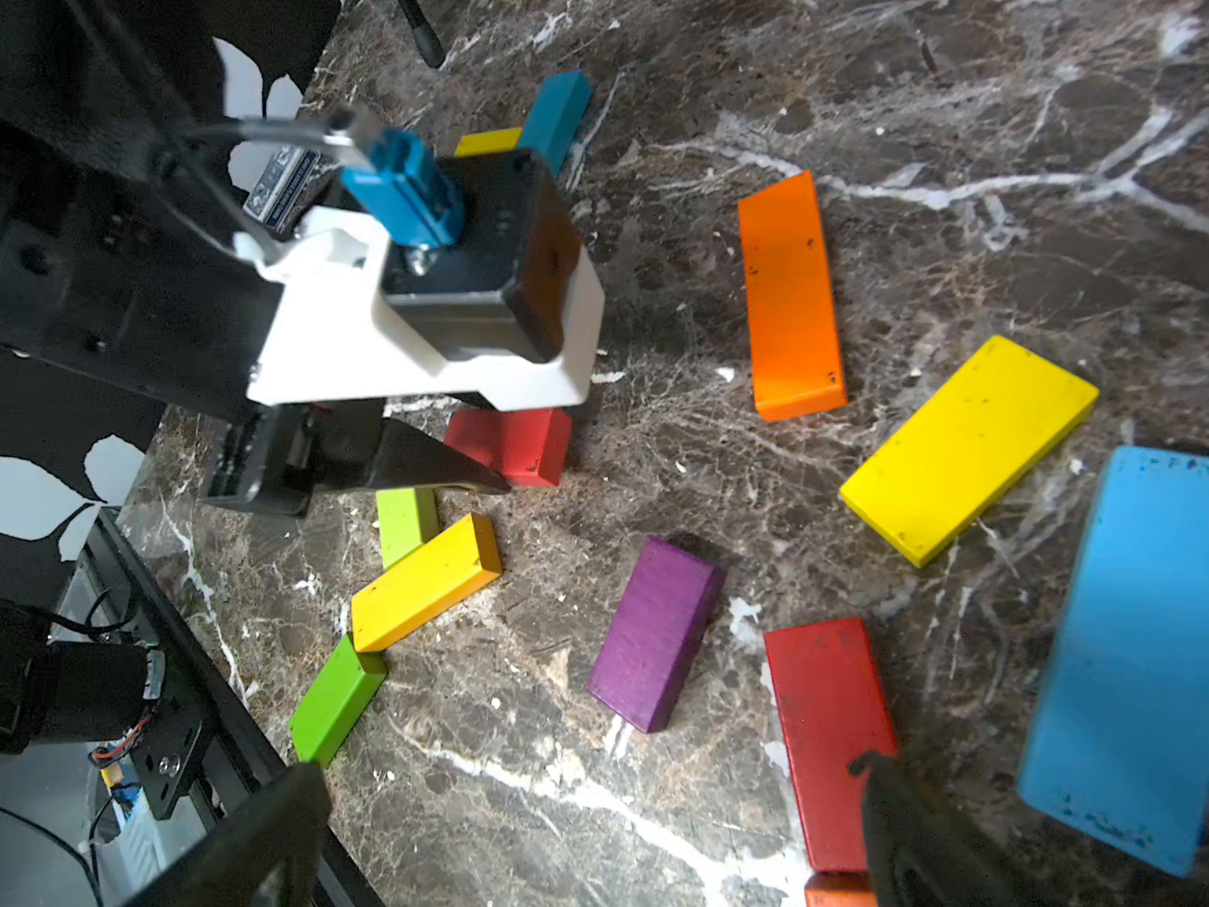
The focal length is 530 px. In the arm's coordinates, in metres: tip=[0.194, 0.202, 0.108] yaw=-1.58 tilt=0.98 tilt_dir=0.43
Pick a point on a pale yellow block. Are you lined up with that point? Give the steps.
Pale yellow block: pixel (1002, 411)
Where the gripper would land if lowered straight down: (748, 757)
Error right in the image ≈ 0.085 m
Error up in the image ≈ 0.086 m
Image right, in the arm's axes = (cos(yaw), sin(yaw)) = (cos(-1.58), sin(-1.58)) = (-0.009, -1.000)
Image up, in the arm's axes = (-sin(yaw), cos(yaw)) = (1.000, -0.009)
Move = error right · image right + error up · image up = 0.085 · (-0.009, -1.000) + 0.086 · (1.000, -0.009) = (0.085, -0.086) m
Target = tip + move = (0.194, 0.202) + (0.085, -0.086) = (0.279, 0.116) m
Length of the move = √(0.085² + (-0.086)²) = 0.121 m
Lined up (within 0.02 m)? 0.121 ≥ 0.02, so no
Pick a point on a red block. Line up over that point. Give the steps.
Red block: pixel (829, 694)
Where the gripper would land if lowered straight down: (748, 757)
Error right in the image ≈ 0.030 m
Error up in the image ≈ 0.017 m
Image right, in the arm's axes = (cos(yaw), sin(yaw)) = (cos(-1.58), sin(-1.58)) = (-0.009, -1.000)
Image up, in the arm's axes = (-sin(yaw), cos(yaw)) = (1.000, -0.009)
Move = error right · image right + error up · image up = 0.030 · (-0.009, -1.000) + 0.017 · (1.000, -0.009) = (0.017, -0.030) m
Target = tip + move = (0.194, 0.202) + (0.017, -0.030) = (0.211, 0.172) m
Length of the move = √(0.017² + (-0.030)²) = 0.034 m
Lined up before the move (within 0.02 m)? 0.034 ≥ 0.02, so no
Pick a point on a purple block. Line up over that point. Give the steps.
Purple block: pixel (671, 592)
Where the gripper would land if lowered straight down: (748, 757)
Error right in the image ≈ -0.017 m
Error up in the image ≈ 0.049 m
Image right, in the arm's axes = (cos(yaw), sin(yaw)) = (cos(-1.58), sin(-1.58)) = (-0.009, -1.000)
Image up, in the arm's axes = (-sin(yaw), cos(yaw)) = (1.000, -0.009)
Move = error right · image right + error up · image up = -0.017 · (-0.009, -1.000) + 0.049 · (1.000, -0.009) = (0.049, 0.017) m
Target = tip + move = (0.194, 0.202) + (0.049, 0.017) = (0.243, 0.219) m
Length of the move = √(0.049² + 0.017²) = 0.052 m
Lined up before the move (within 0.02 m)? 0.052 ≥ 0.02, so no
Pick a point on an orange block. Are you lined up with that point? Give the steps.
Orange block: pixel (792, 312)
Where the gripper would land if lowered straight down: (748, 757)
Error right in the image ≈ 0.036 m
Error up in the image ≈ 0.137 m
Image right, in the arm's axes = (cos(yaw), sin(yaw)) = (cos(-1.58), sin(-1.58)) = (-0.009, -1.000)
Image up, in the arm's axes = (-sin(yaw), cos(yaw)) = (1.000, -0.009)
Move = error right · image right + error up · image up = 0.036 · (-0.009, -1.000) + 0.137 · (1.000, -0.009) = (0.137, -0.037) m
Target = tip + move = (0.194, 0.202) + (0.137, -0.037) = (0.331, 0.165) m
Length of the move = √(0.137² + (-0.037)²) = 0.142 m
Lined up (within 0.02 m)? 0.142 ≥ 0.02, so no
